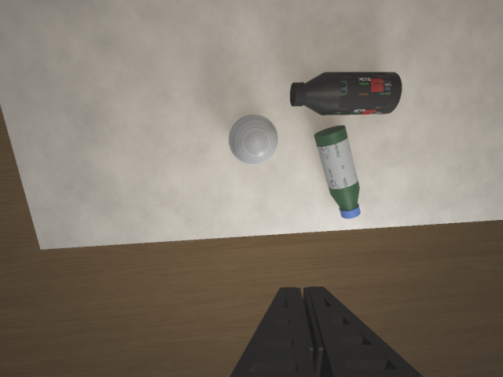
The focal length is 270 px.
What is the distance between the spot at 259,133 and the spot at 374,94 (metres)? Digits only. 0.155
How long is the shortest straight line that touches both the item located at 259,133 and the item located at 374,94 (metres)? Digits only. 0.035
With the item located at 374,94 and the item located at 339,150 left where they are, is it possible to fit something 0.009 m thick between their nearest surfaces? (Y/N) Y.
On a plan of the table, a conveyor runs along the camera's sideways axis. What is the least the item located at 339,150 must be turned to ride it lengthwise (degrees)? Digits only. 70
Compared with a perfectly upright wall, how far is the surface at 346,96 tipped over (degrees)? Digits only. 80
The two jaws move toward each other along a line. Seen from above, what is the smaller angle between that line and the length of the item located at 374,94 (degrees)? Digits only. 1
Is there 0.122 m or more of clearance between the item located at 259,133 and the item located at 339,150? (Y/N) N.
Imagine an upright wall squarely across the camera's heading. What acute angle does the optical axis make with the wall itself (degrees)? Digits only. 18
